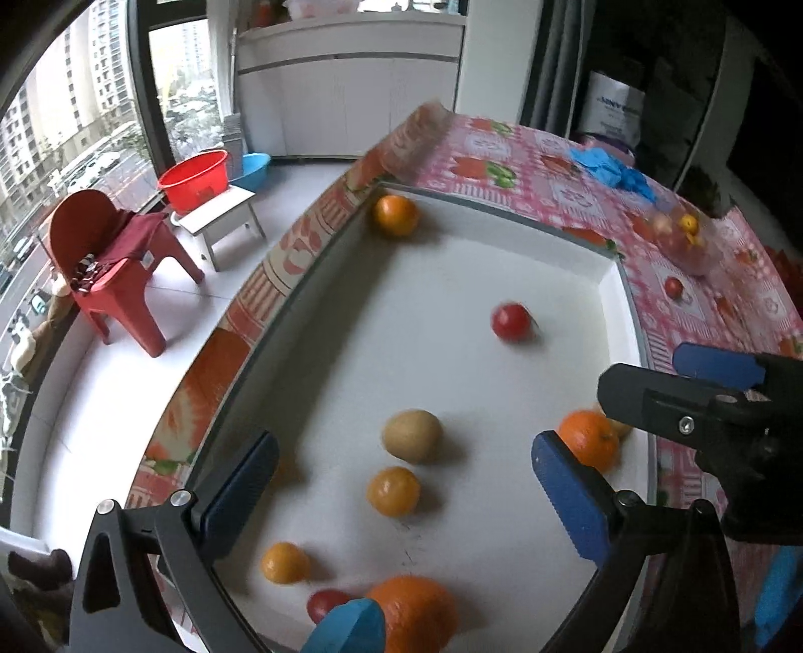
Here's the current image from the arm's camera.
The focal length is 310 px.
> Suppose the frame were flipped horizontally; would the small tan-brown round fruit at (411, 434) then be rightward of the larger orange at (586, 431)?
yes
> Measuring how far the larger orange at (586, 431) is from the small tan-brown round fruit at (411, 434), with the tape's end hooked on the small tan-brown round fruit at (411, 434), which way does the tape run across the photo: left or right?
right
